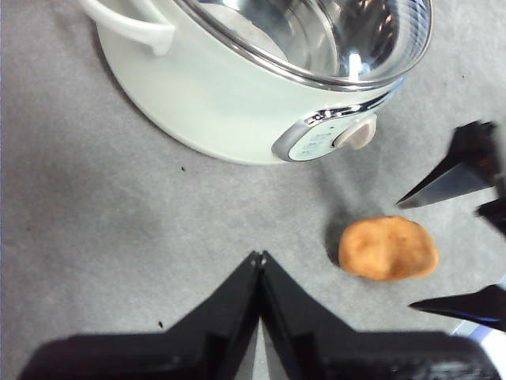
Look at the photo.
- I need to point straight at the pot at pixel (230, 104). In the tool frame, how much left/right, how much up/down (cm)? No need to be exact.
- Shift 2 centimetres left and 4 centimetres up.
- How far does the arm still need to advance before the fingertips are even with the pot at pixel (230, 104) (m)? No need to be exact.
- 0.13 metres from the fingertips.
